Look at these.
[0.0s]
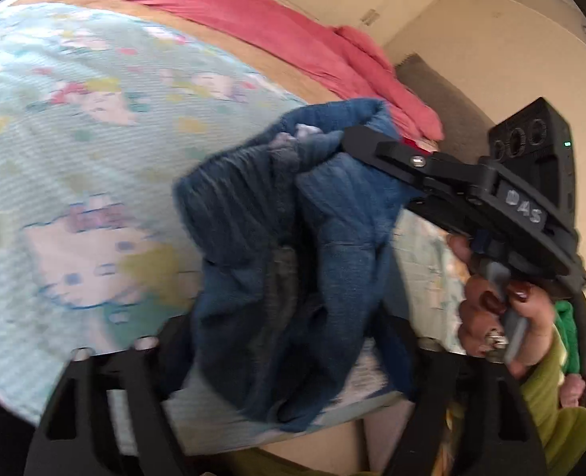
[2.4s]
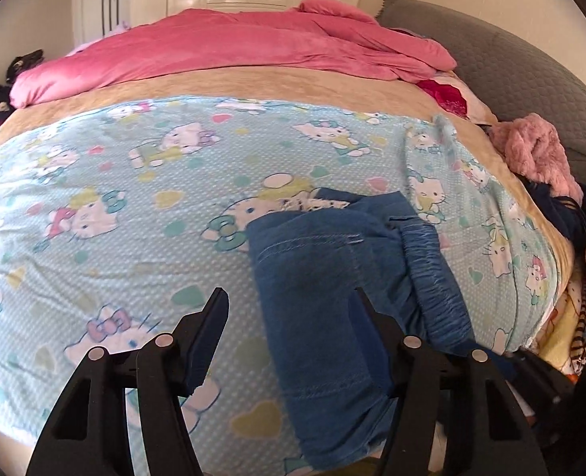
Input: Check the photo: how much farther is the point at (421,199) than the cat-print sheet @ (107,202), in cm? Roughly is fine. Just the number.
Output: 9
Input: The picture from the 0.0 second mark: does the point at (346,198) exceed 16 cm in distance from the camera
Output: no
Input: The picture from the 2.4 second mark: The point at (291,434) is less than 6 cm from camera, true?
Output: no
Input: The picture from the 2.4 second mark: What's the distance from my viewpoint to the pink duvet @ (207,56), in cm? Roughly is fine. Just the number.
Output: 51
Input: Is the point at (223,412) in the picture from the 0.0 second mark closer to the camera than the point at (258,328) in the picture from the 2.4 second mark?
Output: yes
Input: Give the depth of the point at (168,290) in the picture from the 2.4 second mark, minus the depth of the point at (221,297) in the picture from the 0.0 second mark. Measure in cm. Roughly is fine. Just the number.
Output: 8
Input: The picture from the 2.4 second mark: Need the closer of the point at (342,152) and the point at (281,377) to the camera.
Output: point at (281,377)
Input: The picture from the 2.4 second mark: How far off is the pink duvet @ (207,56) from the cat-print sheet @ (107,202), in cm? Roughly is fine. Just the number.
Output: 54
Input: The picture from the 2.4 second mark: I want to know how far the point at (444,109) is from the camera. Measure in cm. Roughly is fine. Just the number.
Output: 72
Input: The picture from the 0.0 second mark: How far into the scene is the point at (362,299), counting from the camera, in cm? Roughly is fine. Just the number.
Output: 10
